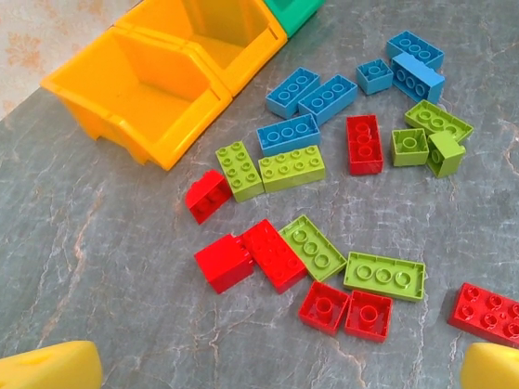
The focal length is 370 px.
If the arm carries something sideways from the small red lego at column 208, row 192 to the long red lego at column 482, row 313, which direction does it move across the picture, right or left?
right
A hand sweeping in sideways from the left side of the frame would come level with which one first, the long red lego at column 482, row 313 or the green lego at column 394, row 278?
the green lego
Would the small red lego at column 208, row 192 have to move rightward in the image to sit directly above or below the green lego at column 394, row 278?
yes
